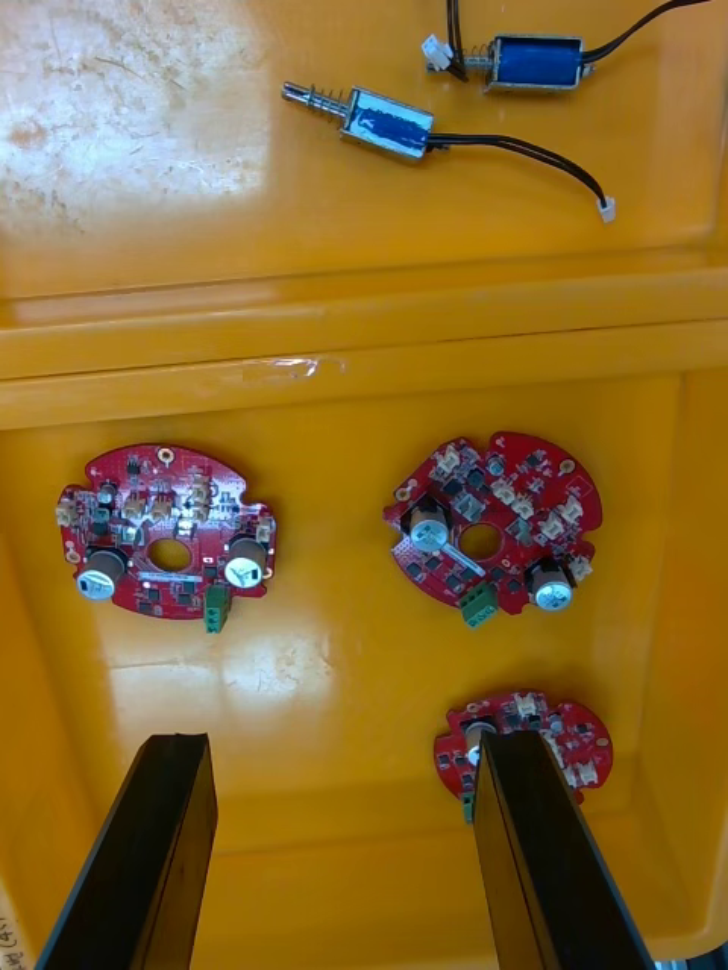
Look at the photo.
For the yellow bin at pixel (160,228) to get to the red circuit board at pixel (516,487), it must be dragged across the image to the right.
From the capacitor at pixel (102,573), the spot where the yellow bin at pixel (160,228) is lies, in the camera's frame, 31 mm right, 134 mm up and 22 mm back.
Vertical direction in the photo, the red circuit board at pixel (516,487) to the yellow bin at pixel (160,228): up.
